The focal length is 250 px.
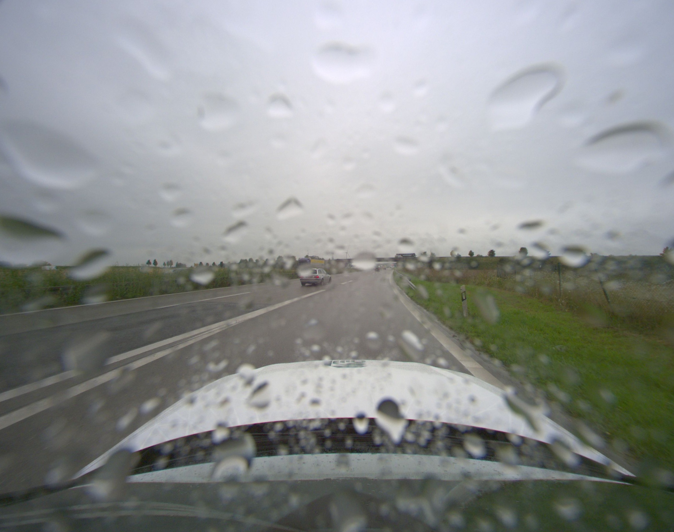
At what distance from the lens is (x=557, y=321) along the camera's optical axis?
7405 millimetres

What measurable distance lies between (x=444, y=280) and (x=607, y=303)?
1982 centimetres

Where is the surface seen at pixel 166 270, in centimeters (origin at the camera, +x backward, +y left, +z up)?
(-1599, 1108, -37)

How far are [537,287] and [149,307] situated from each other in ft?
58.6

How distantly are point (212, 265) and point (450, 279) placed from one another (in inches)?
891

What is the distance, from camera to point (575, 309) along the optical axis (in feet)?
29.9

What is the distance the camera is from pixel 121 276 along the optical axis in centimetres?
1247

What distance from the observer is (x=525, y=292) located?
47.6 feet

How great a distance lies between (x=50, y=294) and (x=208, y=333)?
29.4 feet

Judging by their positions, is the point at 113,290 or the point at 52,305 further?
the point at 113,290

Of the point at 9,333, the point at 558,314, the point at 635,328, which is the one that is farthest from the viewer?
the point at 558,314

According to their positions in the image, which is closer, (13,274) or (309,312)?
(309,312)

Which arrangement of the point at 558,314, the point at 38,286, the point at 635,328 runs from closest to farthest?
the point at 635,328, the point at 558,314, the point at 38,286

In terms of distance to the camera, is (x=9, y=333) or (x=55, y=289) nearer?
(x=9, y=333)

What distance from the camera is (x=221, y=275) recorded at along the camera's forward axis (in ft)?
68.7

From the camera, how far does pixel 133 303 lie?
1026cm

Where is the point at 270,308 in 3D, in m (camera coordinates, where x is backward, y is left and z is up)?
(-8.89, 2.52, -1.55)

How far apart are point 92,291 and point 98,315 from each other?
4.62 meters

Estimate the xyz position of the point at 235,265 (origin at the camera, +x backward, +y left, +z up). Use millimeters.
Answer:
(-23581, 9908, -125)

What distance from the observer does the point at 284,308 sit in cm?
882

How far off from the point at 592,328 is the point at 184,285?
18494 mm

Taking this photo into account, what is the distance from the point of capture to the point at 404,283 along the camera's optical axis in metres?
21.4

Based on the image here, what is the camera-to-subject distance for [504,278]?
20062 mm
